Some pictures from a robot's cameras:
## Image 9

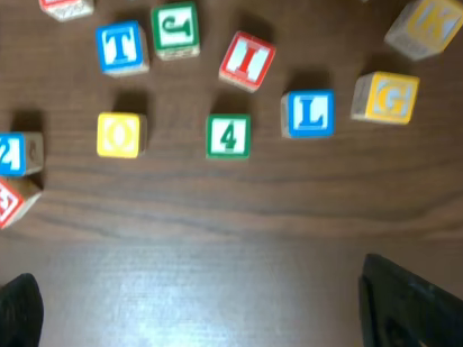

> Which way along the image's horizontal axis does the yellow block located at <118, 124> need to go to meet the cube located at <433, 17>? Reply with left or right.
right
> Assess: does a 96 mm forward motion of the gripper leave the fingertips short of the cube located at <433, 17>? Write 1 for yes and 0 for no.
1
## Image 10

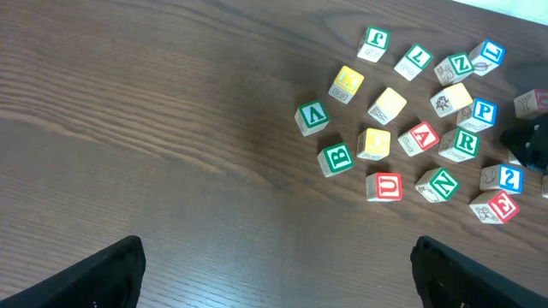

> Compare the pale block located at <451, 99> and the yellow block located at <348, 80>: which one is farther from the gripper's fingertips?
pale block
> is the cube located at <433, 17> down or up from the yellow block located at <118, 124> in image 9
up
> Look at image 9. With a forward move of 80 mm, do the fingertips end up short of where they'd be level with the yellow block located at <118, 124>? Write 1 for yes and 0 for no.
1
